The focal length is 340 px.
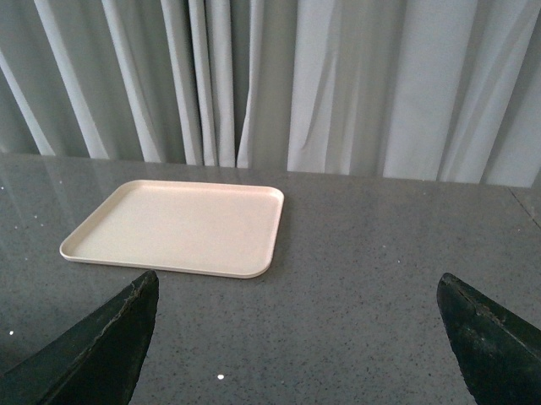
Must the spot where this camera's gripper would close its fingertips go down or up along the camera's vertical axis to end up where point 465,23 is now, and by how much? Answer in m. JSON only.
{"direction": "up", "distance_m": 0.283}

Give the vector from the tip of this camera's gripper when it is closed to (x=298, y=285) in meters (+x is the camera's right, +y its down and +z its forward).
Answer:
(0.027, 0.077, 0.323)

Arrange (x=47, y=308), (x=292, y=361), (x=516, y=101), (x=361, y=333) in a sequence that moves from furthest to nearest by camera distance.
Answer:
(x=516, y=101) > (x=47, y=308) > (x=361, y=333) > (x=292, y=361)

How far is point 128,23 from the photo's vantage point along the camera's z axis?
1.934 ft

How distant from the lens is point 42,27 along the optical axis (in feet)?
2.11

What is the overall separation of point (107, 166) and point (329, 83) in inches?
19.97

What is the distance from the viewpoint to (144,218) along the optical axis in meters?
0.56

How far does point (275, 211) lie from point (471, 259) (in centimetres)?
29.5

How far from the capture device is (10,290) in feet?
1.39

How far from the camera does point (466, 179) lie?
0.62 m

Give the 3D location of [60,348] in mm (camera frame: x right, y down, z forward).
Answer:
(-42, 29, 67)

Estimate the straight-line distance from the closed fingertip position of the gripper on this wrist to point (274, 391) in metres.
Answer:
0.26

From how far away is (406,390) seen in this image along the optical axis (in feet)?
1.01

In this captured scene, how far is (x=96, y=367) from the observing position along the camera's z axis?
6.9 cm

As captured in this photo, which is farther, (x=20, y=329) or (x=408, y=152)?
(x=408, y=152)

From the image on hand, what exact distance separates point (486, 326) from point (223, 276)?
38.2 centimetres

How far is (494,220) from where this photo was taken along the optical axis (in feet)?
1.77

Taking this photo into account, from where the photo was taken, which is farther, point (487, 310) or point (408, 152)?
point (408, 152)

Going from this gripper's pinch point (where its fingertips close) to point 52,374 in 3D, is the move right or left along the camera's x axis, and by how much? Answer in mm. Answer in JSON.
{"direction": "left", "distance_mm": 47}

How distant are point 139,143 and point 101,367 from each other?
0.75 meters

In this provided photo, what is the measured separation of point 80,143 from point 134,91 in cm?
24.7

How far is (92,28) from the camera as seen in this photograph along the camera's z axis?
633 millimetres

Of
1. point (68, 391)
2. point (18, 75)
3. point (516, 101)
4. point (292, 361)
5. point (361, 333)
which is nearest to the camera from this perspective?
point (68, 391)

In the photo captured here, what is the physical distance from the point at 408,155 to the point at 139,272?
0.50 meters

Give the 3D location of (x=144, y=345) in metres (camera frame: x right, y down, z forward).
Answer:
(-0.034, 0.037, 0.089)

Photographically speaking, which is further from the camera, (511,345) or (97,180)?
(97,180)

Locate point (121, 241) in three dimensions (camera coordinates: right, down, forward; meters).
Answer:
(-0.225, 0.053, 0.504)
